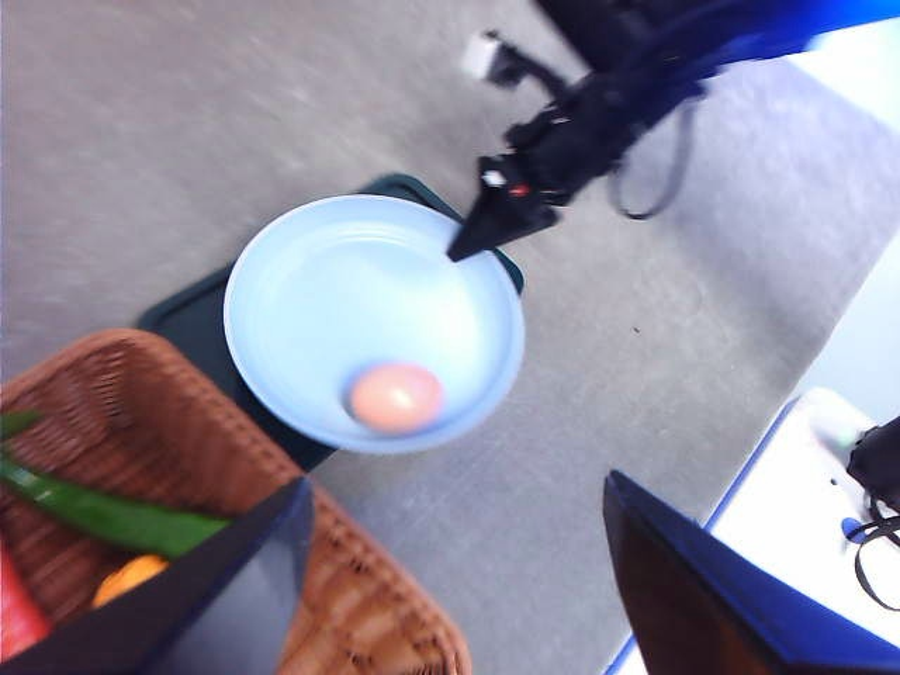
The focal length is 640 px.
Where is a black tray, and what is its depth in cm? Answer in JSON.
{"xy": [186, 319], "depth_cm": 46.5}
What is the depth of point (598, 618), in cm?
41.8
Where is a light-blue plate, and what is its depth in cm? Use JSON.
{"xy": [348, 287], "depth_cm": 49.6}
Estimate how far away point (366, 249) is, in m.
0.516
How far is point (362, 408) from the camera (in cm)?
42.3
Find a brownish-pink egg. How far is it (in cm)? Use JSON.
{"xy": [395, 397], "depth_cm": 42.3}
